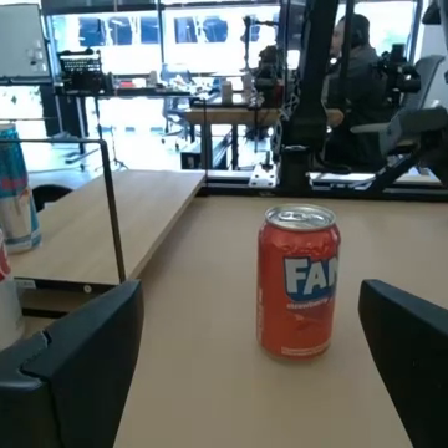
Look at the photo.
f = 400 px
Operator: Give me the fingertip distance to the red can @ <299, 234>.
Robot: 19.8 centimeters from the fingertips.
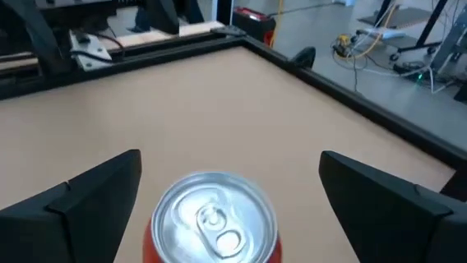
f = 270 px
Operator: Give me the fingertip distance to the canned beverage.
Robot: 2.7 centimeters from the fingertips.
